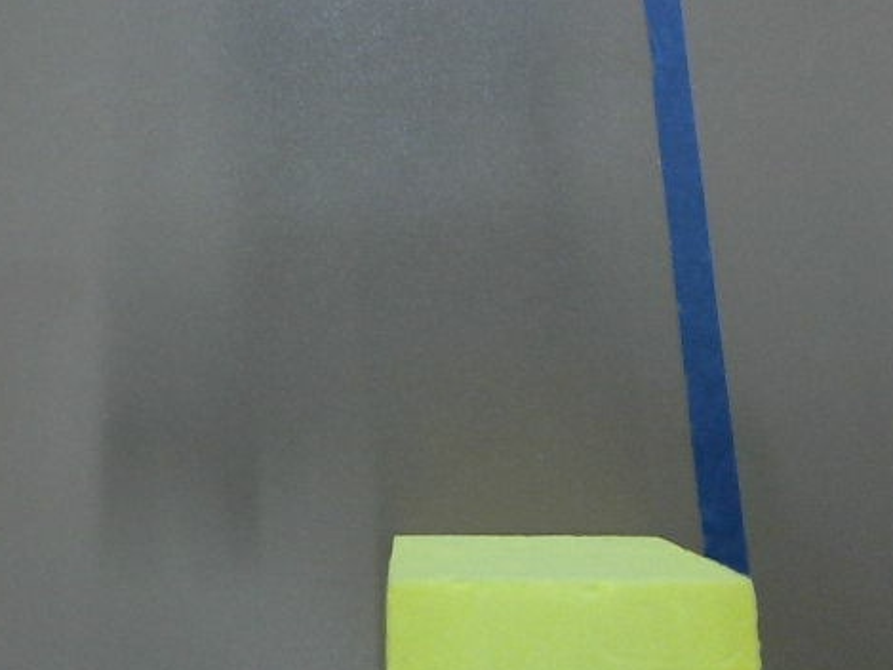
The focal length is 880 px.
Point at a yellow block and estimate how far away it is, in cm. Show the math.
Location: (482, 608)
Edges: (387, 608), (754, 608)
Span in pixels = 754 − 387 = 367 px
Physical span ≈ 6.0 cm
Depth = focal length × physical span / span in pixels = 880 × 6.0 / 367 = 14.4 cm
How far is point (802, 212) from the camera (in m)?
0.225
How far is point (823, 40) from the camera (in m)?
0.235
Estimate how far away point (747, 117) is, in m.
0.230
